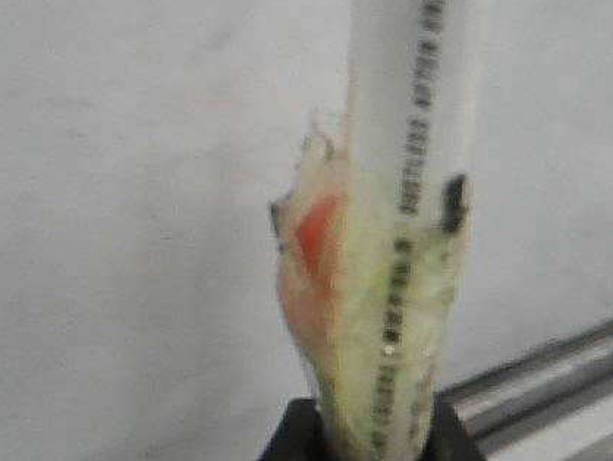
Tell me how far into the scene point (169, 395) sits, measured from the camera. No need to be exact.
It's 13 cm away.
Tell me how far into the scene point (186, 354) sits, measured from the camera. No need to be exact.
It's 13 cm away.
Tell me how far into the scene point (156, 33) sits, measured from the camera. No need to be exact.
It's 10 cm away.
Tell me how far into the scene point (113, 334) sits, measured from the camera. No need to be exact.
It's 12 cm away.
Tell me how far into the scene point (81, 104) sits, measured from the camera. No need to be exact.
It's 10 cm away.
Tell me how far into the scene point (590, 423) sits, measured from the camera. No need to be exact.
It's 25 cm away.
